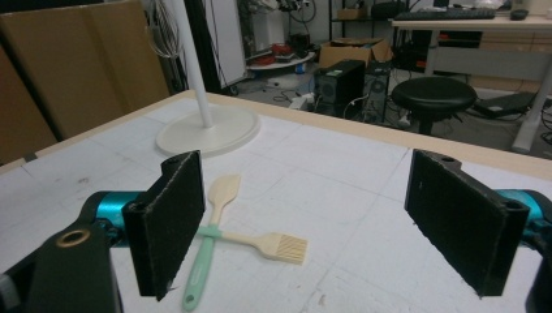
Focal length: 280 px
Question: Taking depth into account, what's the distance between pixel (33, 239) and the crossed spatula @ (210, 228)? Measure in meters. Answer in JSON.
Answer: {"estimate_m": 0.241}

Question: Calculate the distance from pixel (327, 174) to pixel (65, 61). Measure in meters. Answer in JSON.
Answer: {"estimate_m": 1.781}

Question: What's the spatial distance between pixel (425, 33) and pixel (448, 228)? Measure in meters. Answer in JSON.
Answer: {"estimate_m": 2.969}

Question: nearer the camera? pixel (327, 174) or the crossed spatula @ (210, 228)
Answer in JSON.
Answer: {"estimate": "crossed spatula @ (210, 228)"}

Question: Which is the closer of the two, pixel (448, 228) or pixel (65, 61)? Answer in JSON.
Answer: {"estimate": "pixel (448, 228)"}

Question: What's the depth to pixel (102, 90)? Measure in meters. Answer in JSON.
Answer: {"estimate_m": 1.741}

